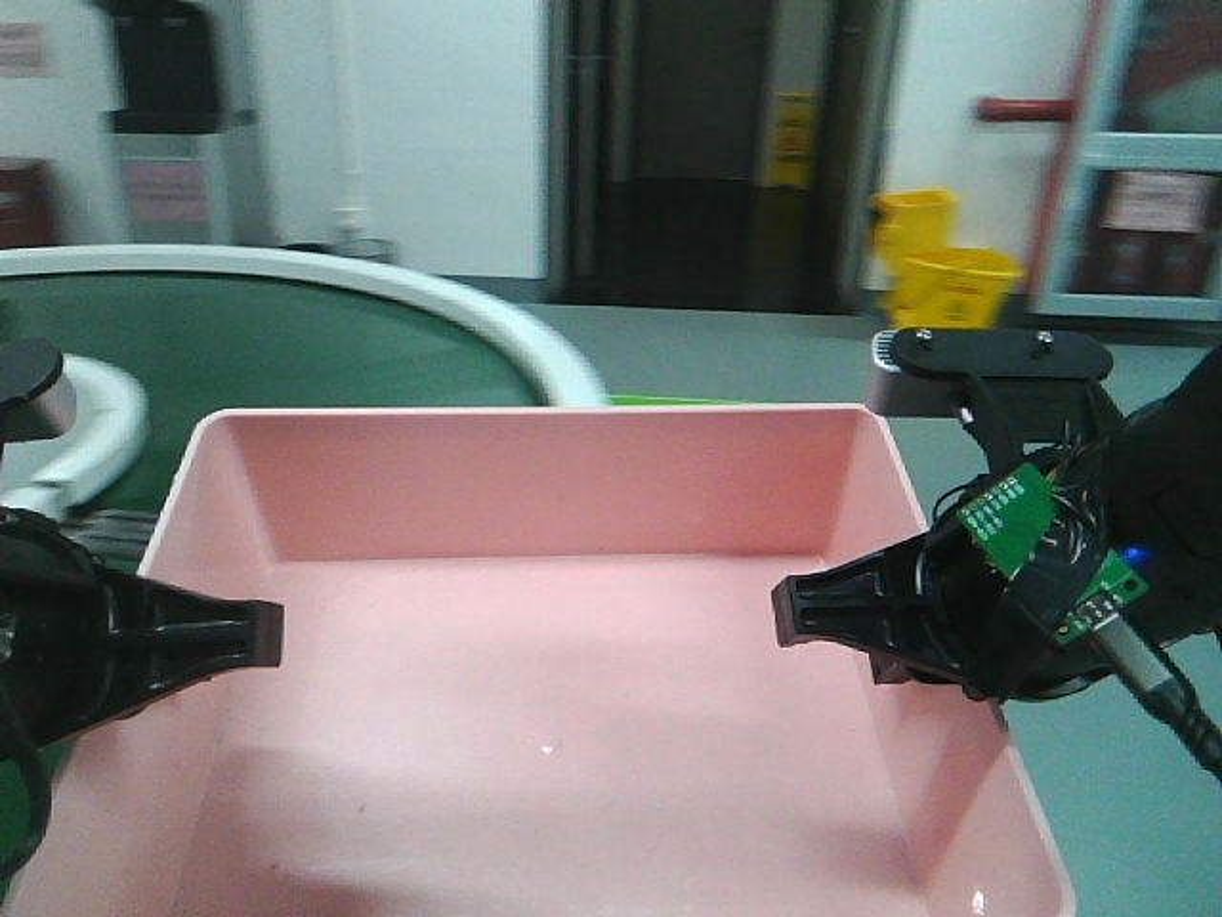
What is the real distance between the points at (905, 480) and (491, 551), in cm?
21.5
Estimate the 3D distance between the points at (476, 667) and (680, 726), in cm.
10.2
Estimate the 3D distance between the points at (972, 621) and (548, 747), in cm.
20.2
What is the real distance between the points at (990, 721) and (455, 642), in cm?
24.7
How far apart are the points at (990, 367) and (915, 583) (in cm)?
7.8
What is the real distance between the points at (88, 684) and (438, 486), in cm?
20.5
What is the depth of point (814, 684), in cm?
45.3
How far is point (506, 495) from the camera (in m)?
0.48
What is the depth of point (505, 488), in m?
0.47
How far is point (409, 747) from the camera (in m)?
0.42
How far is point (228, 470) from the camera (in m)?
0.45
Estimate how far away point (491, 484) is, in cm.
47.2
